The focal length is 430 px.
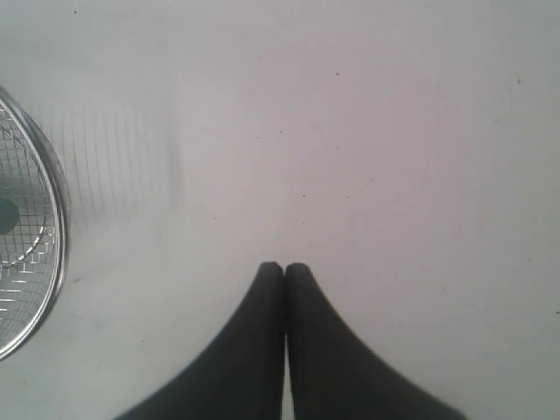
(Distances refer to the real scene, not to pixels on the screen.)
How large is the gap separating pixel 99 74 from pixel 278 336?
237 millimetres

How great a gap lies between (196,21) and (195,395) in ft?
0.779

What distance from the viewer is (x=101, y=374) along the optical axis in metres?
0.313

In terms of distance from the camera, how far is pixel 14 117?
216mm

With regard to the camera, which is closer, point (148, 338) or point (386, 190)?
point (386, 190)

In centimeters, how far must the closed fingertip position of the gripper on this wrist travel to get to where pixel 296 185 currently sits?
15.8

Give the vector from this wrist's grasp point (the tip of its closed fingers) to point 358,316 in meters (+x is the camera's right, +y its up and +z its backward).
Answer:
(0.052, -0.049, -0.166)

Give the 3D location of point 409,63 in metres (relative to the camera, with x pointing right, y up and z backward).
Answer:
(0.077, 0.074, -0.252)

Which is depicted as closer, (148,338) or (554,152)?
(554,152)

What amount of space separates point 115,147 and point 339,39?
155 mm

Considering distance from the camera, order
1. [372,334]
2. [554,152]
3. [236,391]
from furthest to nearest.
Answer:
[372,334], [554,152], [236,391]

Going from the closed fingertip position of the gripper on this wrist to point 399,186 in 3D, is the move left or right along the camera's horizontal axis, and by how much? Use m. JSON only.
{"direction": "right", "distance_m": 0.073}

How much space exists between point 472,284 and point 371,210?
0.262ft

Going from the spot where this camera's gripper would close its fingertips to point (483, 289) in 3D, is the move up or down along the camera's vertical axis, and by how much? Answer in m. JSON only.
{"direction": "down", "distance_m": 0.029}

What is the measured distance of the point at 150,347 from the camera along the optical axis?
0.305 metres

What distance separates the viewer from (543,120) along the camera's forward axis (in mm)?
252

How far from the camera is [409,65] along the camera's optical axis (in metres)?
0.252

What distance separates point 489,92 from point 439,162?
0.048 meters

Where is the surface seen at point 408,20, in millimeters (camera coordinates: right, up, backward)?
(74, 97, -247)

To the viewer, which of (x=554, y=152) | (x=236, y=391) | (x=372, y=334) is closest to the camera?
(x=236, y=391)

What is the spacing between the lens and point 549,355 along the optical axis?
0.919 feet

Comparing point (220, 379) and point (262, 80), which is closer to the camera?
point (220, 379)

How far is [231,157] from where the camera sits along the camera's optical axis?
0.273 metres

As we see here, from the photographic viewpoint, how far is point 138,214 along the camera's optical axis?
28.7 cm

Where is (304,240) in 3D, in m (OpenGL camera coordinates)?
(0.017, -0.032, -0.280)

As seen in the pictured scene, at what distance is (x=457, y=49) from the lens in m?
0.248

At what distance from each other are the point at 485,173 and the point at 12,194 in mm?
299
